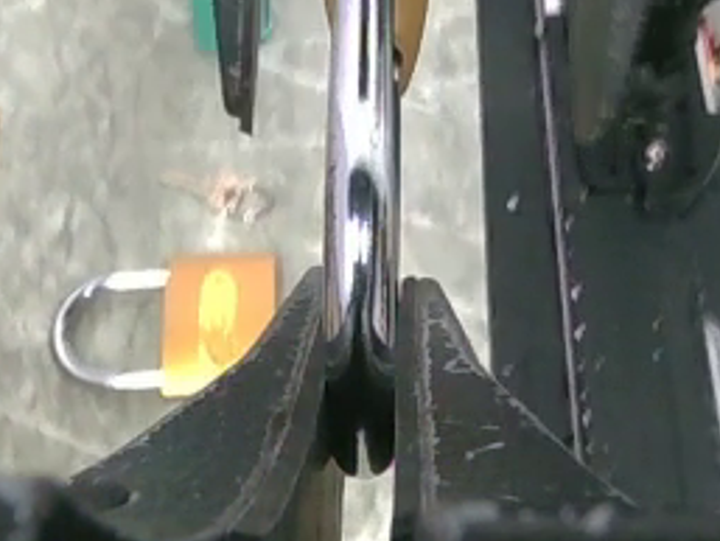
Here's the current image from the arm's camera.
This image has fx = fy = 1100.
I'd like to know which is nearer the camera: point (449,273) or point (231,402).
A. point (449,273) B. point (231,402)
B. point (231,402)
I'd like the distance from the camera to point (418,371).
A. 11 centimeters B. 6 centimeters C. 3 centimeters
A. 11 centimeters
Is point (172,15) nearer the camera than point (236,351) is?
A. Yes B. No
B. No
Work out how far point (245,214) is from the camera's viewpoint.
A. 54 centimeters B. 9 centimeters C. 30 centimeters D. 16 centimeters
A. 54 centimeters
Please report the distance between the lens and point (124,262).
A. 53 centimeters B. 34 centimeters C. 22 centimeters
A. 53 centimeters
